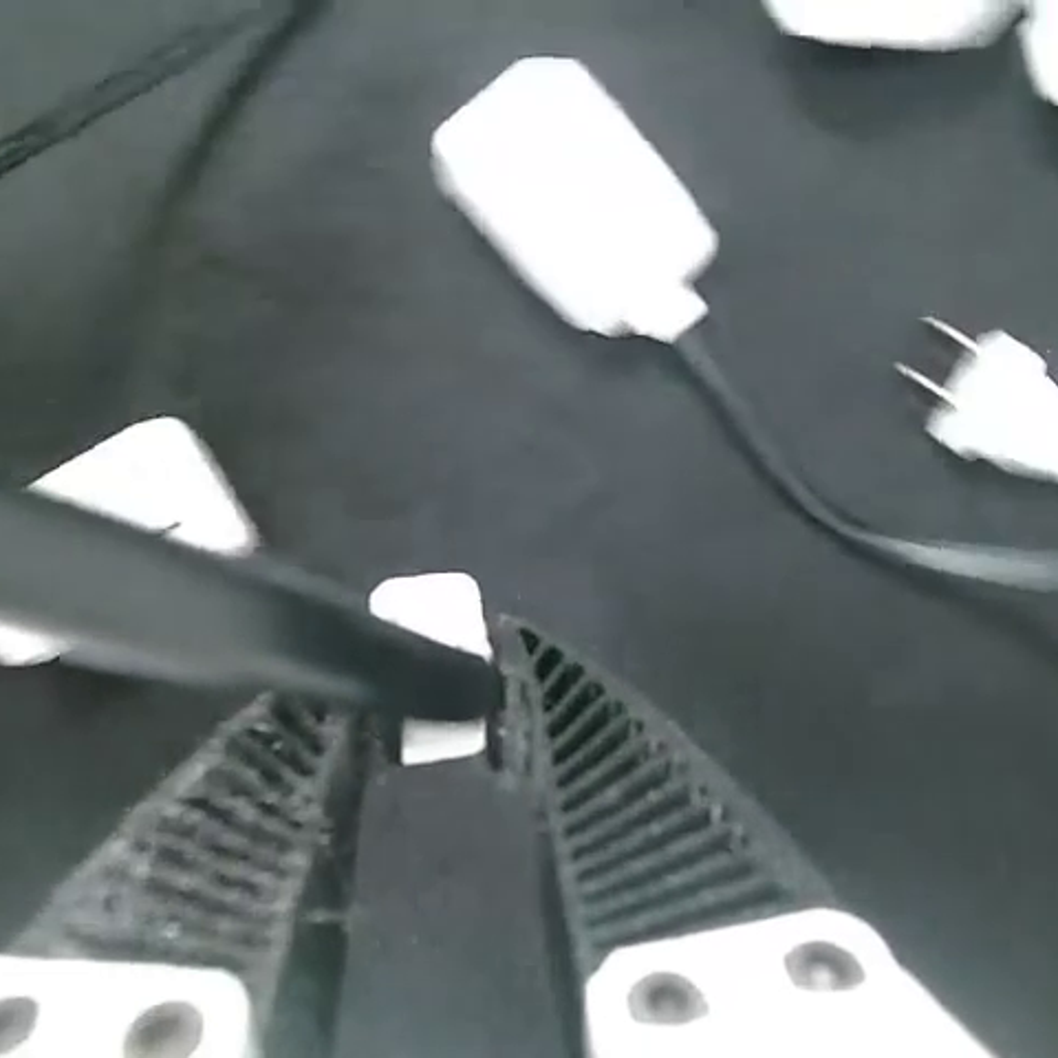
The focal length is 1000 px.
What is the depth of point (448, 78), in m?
0.22
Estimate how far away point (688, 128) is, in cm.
22.3
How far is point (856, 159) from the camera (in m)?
0.22
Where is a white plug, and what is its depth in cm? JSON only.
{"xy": [545, 164], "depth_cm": 20.3}
